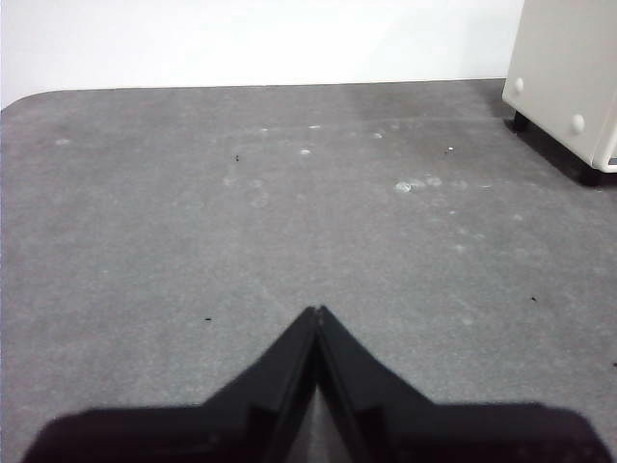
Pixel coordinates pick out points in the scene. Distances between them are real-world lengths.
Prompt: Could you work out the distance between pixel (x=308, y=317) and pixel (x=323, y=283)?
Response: About 19.1 centimeters.

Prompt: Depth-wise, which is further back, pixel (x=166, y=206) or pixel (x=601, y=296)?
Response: Pixel (x=166, y=206).

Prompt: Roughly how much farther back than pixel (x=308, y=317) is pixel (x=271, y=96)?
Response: About 53.8 centimeters.

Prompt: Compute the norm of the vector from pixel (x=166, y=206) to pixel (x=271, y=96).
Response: About 32.4 centimeters.

